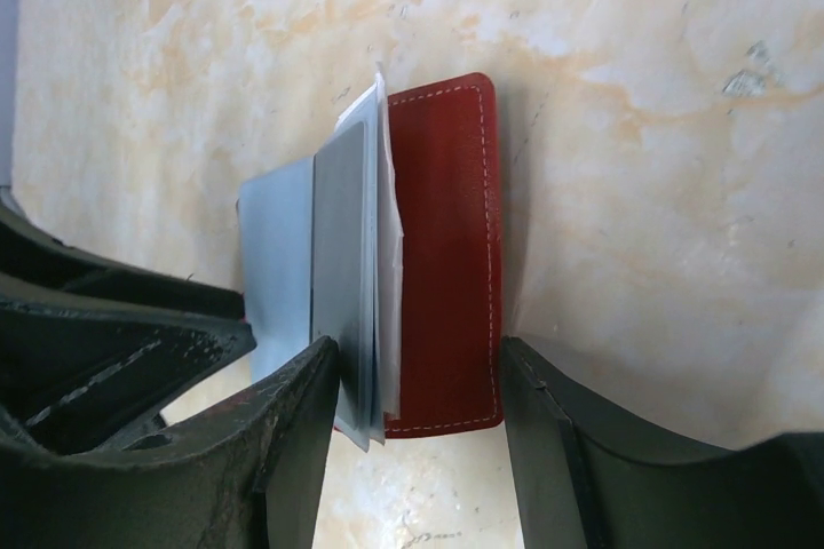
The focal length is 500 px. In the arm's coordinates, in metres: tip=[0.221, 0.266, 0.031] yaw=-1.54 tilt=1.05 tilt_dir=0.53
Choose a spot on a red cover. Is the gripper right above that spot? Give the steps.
Red cover: at (443, 113)
Spot straight below the gripper: (422, 345)
Error right in the picture: about 0.009 m
Error up in the picture: about 0.068 m
Picture right, in the arm's axes = (cos(yaw), sin(yaw)) = (cos(-1.54), sin(-1.54)) = (0.031, -1.000)
Picture up, in the arm's axes = (-sin(yaw), cos(yaw)) = (1.000, 0.031)
Move = error right * picture right + error up * picture up = 0.009 * (0.031, -1.000) + 0.068 * (1.000, 0.031) = (0.068, -0.007) m
Target = tip + move = (0.221, 0.266) + (0.068, -0.007) = (0.289, 0.259) m
Length of the move = sqrt(0.068^2 + (-0.007)^2) = 0.068 m
Lined up (within 0.02 m)? 0.068 >= 0.02, so no
